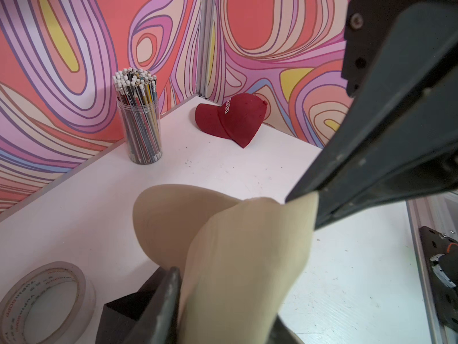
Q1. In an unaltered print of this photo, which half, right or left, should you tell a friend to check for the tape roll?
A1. Left.

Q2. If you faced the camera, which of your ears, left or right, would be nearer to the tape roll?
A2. Right.

